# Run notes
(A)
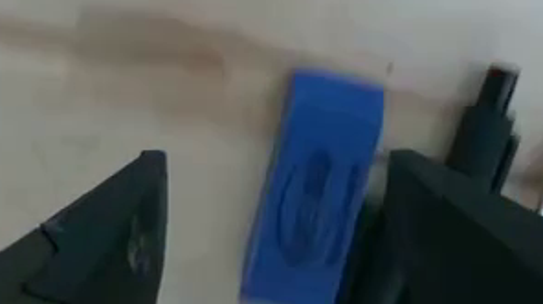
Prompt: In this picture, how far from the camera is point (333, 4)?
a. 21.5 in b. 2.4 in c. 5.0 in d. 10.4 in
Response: c

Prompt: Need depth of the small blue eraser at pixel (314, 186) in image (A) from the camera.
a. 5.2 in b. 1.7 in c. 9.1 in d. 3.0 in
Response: a

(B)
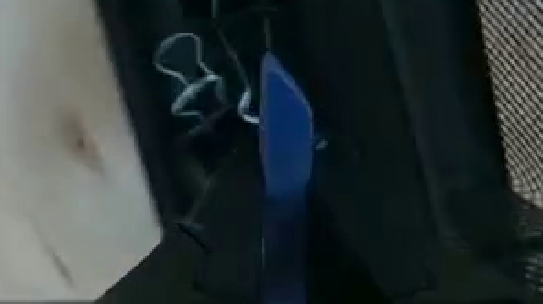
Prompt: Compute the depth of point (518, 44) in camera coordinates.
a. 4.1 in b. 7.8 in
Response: b

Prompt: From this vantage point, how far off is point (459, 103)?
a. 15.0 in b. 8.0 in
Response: b

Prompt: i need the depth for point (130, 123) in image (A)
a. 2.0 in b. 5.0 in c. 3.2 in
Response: b

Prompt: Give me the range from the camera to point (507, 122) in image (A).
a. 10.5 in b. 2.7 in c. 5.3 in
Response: c

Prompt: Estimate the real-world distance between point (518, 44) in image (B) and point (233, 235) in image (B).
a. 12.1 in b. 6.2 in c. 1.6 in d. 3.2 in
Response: b

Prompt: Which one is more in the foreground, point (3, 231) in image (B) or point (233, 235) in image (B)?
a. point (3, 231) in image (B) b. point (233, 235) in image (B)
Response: b

